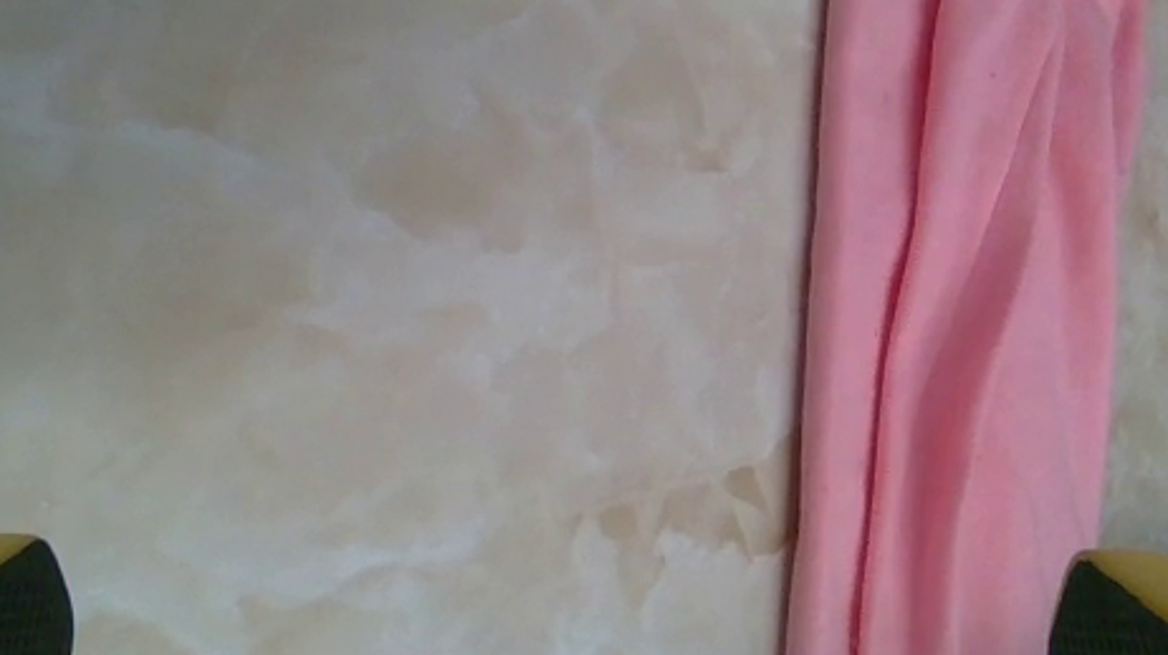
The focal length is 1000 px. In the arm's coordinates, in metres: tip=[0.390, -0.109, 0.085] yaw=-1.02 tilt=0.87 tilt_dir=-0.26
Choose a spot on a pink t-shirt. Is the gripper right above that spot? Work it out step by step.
Pink t-shirt: pixel (974, 249)
Spot straight below the gripper: (250, 495)
Offset right in the picture ≈ 0.177 m
Offset up in the picture ≈ 0.046 m
Picture right, in the arm's axes = (cos(yaw), sin(yaw)) = (cos(-1.02), sin(-1.02)) = (0.523, -0.852)
Picture up, in the arm's axes = (-sin(yaw), cos(yaw)) = (0.852, 0.523)
Move = offset right × picture right + offset up × picture up = 0.177 × (0.523, -0.852) + 0.046 × (0.852, 0.523) = (0.132, -0.127) m
New position = tip + move = (0.390, -0.109) + (0.132, -0.127) = (0.522, -0.236) m
Length of the move = √(0.132² + (-0.127)²) = 0.183 m
Lined up (within 0.02 m)? 0.183 ≥ 0.02, so no
